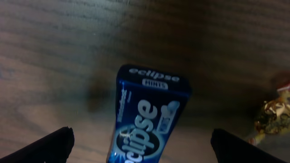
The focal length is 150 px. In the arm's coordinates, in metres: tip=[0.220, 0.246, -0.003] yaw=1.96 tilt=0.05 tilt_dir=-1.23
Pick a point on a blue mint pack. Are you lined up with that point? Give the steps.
Blue mint pack: pixel (149, 122)
Where the gripper would land: (144, 128)
Gap right in the image ≈ 0.004 m
Gap up in the image ≈ 0.017 m
Image right, in the arm's axes = (cos(yaw), sin(yaw)) = (cos(1.96), sin(1.96)) = (-0.379, 0.925)
Image up, in the arm's axes = (-sin(yaw), cos(yaw)) = (-0.925, -0.379)
Move = gap right × image right + gap up × image up = 0.004 × (-0.379, 0.925) + 0.017 × (-0.925, -0.379) = (-0.017, -0.003) m
New position = tip + move = (0.220, 0.246) + (-0.017, -0.003) = (0.203, 0.243) m
Length of the move = √((-0.017)² + (-0.003)²) = 0.017 m
Lined up (within 0.02 m)? 0.017 < 0.02, so yes
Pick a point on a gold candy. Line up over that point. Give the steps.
Gold candy: pixel (272, 115)
Where the gripper would land: (144, 128)
Gap right in the image ≈ 0.075 m
Gap up in the image ≈ 0.018 m
Image right, in the arm's axes = (cos(yaw), sin(yaw)) = (cos(1.96), sin(1.96)) = (-0.379, 0.925)
Image up, in the arm's axes = (-sin(yaw), cos(yaw)) = (-0.925, -0.379)
Move = gap right × image right + gap up × image up = 0.075 × (-0.379, 0.925) + 0.018 × (-0.925, -0.379) = (-0.045, 0.063) m
New position = tip + move = (0.220, 0.246) + (-0.045, 0.063) = (0.175, 0.309) m
Length of the move = √((-0.045)² + 0.063²) = 0.077 m
Lined up to begin with (within 0.02 m)? 0.077 ≥ 0.02, so no
